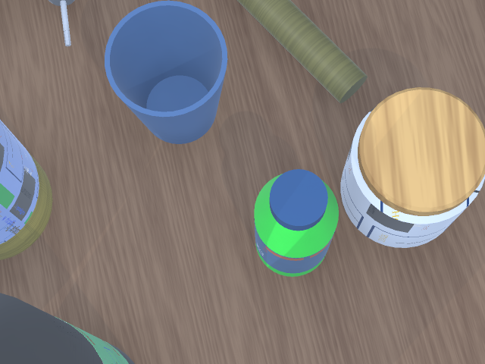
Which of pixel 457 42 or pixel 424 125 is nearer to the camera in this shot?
pixel 424 125

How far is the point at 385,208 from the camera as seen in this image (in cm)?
54.6

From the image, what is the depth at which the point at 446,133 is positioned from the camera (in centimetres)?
53.7

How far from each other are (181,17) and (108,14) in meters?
0.106

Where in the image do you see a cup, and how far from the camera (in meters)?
(168,68), 0.643 meters

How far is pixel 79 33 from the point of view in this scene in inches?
26.25

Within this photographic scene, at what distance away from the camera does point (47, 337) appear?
1.249 feet

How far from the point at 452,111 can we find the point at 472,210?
0.372 ft

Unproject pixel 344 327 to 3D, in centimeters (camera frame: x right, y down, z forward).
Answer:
(6.4, 9.1, 61.7)

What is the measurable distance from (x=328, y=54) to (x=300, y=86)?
1.30 inches

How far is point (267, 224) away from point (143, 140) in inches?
5.81

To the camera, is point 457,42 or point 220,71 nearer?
point 220,71

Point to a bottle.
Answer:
(295, 222)

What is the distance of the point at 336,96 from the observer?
0.636 meters

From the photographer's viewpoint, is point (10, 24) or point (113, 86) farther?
point (10, 24)

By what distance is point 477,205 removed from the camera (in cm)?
63.4

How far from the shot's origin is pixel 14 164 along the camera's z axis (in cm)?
54.1

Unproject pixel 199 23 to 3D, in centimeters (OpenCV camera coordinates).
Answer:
(-2.5, -9.2, 57.6)

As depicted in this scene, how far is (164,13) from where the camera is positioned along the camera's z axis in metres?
0.577
